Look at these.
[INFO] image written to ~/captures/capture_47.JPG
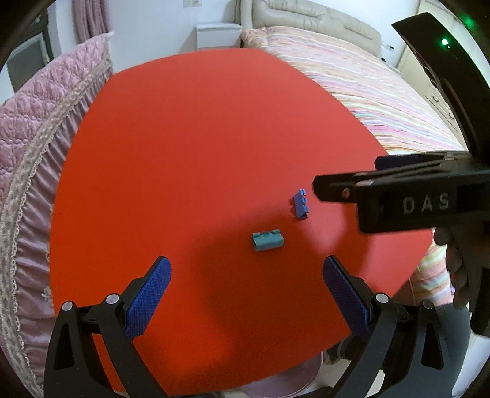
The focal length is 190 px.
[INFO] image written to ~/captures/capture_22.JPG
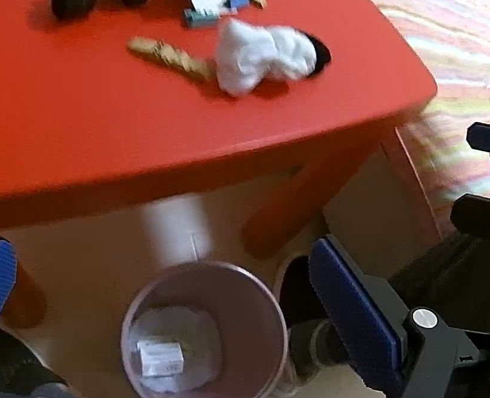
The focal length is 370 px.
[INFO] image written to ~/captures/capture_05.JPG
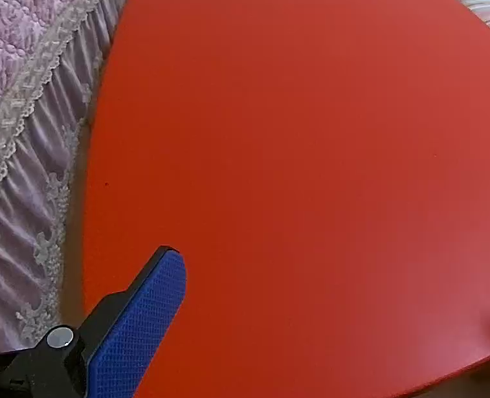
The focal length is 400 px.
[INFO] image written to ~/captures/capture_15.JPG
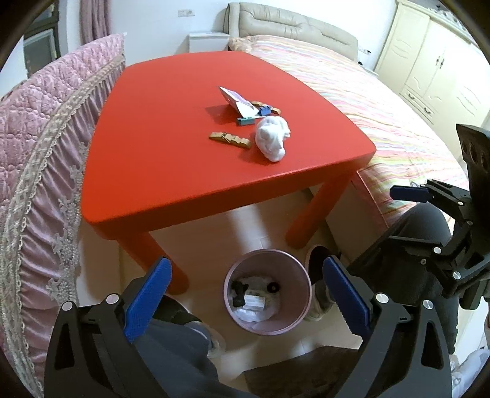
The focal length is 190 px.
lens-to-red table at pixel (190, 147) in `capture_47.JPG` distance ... 21.4 centimetres
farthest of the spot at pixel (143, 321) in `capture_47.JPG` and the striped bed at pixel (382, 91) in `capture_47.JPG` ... The striped bed at pixel (382, 91) in `capture_47.JPG`
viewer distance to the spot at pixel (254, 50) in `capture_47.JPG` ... 47.2 centimetres
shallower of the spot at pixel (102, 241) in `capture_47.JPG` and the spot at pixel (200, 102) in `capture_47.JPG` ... The spot at pixel (102, 241) in `capture_47.JPG`
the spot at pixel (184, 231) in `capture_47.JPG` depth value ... 16.3 centimetres
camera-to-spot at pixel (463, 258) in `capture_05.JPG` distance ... 26.7 centimetres
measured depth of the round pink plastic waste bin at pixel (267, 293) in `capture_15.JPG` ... 54.7 centimetres
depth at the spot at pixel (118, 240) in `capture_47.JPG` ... 15.1 centimetres
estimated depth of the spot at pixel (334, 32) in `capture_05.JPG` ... 46.1 centimetres
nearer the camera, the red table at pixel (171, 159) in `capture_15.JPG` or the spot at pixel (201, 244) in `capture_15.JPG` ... The red table at pixel (171, 159) in `capture_15.JPG`
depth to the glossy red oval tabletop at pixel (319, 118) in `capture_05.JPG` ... 37.0 centimetres
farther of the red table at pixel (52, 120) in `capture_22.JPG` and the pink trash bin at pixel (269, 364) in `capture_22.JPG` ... The pink trash bin
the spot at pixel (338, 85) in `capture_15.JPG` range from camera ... 71.4 centimetres
